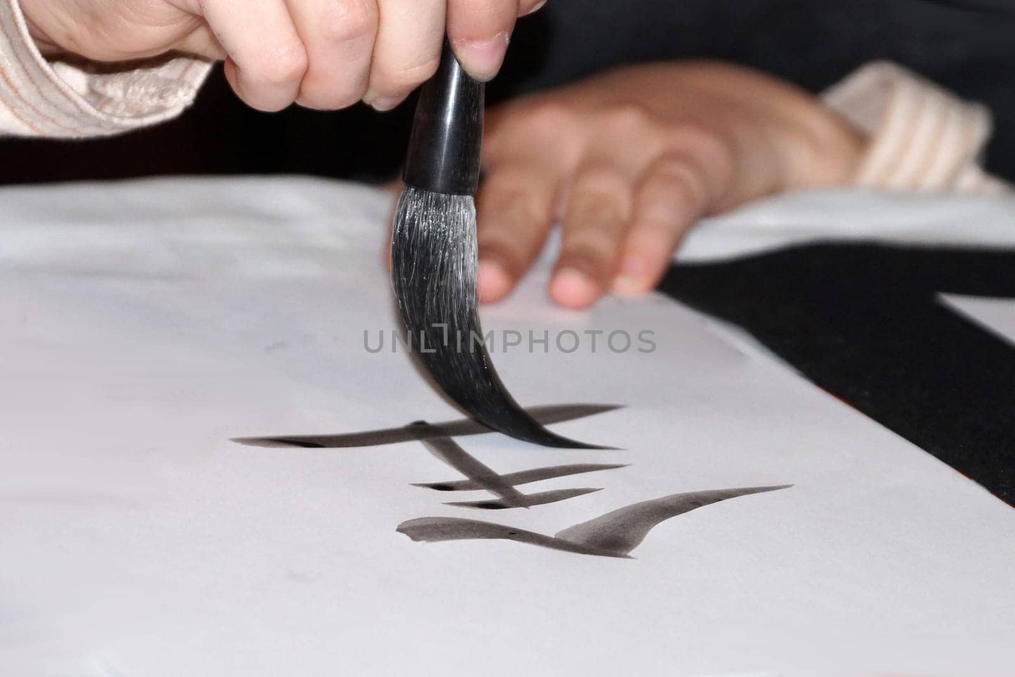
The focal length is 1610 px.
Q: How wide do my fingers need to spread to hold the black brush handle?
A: Approximately 19 millimeters.
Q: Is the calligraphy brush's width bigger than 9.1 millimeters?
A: Yes
